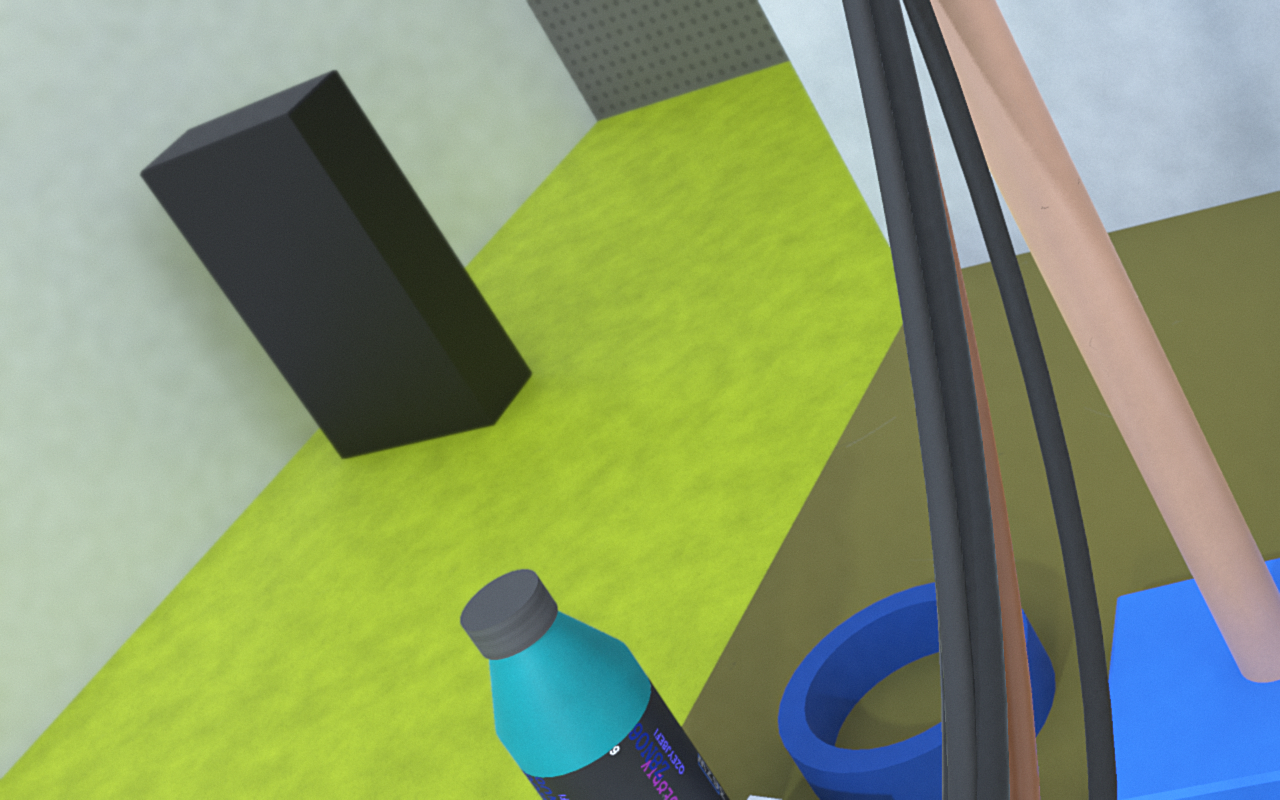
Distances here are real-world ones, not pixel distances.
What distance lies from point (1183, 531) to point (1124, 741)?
7.7 centimetres

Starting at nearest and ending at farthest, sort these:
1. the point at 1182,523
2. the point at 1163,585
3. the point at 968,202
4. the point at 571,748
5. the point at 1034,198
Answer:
the point at 1034,198, the point at 1182,523, the point at 571,748, the point at 1163,585, the point at 968,202

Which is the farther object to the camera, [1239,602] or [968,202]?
[968,202]

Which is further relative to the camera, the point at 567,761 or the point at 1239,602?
the point at 567,761

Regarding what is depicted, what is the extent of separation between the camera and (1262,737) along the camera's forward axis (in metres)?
0.58

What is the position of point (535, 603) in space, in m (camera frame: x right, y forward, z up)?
(-0.034, 0.624, -0.066)

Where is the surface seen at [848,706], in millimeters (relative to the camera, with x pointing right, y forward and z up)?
(78, 723, -115)

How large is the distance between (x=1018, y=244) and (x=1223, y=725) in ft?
1.34

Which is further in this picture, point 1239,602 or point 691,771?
point 691,771

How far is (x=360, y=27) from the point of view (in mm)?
3731

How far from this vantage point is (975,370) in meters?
0.44

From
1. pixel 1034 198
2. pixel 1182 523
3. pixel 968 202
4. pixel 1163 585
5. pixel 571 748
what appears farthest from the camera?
pixel 968 202

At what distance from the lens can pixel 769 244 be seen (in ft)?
10.30

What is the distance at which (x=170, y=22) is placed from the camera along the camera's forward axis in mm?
3391

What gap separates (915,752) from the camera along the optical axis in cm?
64.5

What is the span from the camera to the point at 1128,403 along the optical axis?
1.825 ft

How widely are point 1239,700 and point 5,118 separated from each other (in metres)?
2.85

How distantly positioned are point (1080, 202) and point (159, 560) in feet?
9.40

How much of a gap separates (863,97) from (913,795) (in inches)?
11.62

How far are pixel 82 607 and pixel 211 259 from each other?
1.964 ft

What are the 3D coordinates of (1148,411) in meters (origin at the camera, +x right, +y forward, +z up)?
(0.147, 0.556, -0.003)

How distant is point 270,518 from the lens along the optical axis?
3.27m

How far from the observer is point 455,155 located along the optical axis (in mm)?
3878
